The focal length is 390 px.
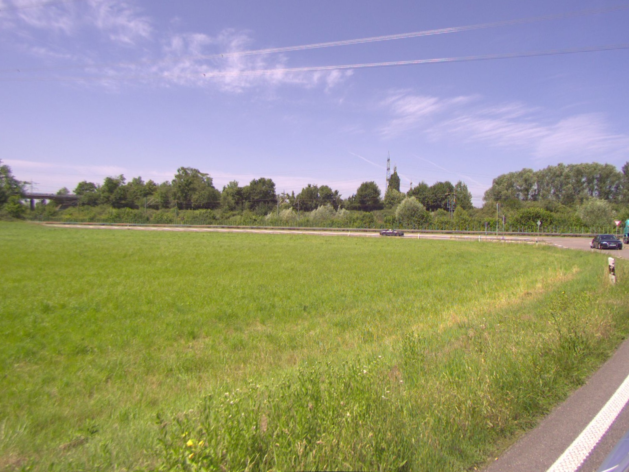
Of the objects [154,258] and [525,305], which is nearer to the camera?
[525,305]

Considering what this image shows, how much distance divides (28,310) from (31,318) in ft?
4.45

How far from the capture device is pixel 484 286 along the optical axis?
611 inches

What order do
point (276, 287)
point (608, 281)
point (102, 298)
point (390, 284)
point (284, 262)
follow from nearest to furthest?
point (608, 281)
point (102, 298)
point (276, 287)
point (390, 284)
point (284, 262)

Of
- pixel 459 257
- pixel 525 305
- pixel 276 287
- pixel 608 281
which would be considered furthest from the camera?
pixel 459 257

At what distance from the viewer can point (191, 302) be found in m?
11.9

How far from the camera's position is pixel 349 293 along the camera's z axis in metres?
13.6

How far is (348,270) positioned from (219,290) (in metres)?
7.92

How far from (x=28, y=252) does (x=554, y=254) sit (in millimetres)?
38109

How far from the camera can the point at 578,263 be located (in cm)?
2195

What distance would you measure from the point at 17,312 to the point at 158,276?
7.43 m

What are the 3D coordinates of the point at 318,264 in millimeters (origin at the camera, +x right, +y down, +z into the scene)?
(249, 1587, 22974)

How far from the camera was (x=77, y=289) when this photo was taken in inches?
548

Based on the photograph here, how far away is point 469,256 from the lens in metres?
29.0

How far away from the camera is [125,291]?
44.5ft

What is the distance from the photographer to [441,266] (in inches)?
882

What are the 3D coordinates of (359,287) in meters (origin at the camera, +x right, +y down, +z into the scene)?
(1.69, 1.85, 14.51)

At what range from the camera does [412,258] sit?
27.1 m

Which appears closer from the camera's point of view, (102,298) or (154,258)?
(102,298)

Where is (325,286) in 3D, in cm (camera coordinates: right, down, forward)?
(46, 192, 1547)

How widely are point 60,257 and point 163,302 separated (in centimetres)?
1646

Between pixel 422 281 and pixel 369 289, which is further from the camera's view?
pixel 422 281

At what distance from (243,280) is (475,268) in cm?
1267
